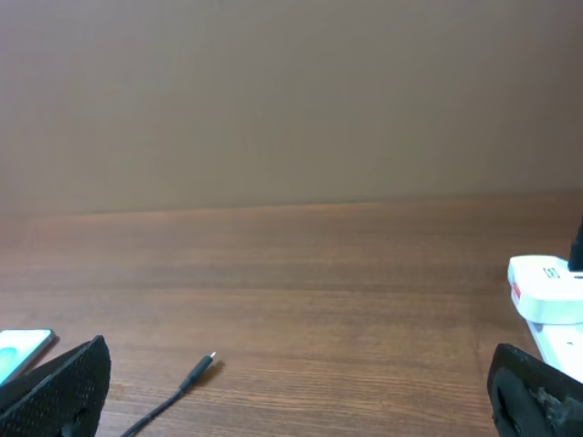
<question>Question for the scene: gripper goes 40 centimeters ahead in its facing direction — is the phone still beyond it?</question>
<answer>No.</answer>
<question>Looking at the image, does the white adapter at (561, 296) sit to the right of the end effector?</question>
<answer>Yes.</answer>
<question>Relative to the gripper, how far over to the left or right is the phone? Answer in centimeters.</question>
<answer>Left by 29.0 centimeters.</answer>
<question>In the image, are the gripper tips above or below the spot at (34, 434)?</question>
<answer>Above.</answer>
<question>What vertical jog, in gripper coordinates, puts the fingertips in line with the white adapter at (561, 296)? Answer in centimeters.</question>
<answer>Down by 10.6 centimeters.</answer>
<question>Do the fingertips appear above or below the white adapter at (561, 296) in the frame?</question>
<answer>Below.</answer>
